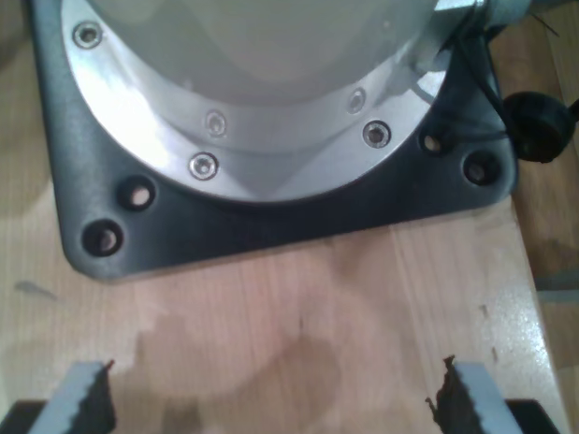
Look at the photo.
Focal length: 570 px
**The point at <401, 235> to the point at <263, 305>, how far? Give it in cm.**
5.0 cm

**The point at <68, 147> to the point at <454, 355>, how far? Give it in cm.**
13.7 cm

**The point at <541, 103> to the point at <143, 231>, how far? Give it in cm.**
13.4 cm

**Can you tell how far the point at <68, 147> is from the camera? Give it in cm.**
17.9 cm

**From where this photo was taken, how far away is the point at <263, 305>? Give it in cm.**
18.1 cm

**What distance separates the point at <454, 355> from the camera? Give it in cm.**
18.1 cm

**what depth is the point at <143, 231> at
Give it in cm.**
17.8 cm

